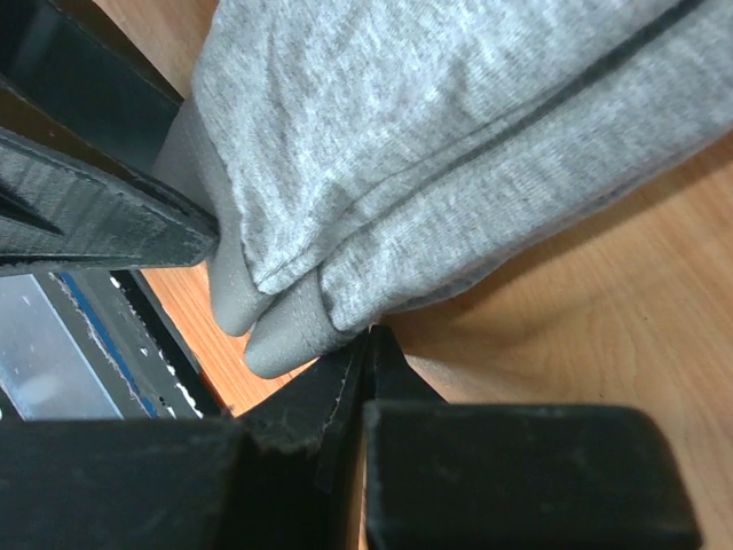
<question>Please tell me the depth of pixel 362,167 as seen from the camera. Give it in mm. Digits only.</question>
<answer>93</answer>
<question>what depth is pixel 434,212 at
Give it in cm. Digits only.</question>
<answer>9.2</answer>
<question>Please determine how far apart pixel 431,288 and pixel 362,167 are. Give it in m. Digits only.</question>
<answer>0.027</answer>
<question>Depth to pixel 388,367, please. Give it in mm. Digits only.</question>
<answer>103</answer>
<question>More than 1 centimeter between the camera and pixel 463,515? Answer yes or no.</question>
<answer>Yes.</answer>
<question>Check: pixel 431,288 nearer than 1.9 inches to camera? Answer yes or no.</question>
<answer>No.</answer>
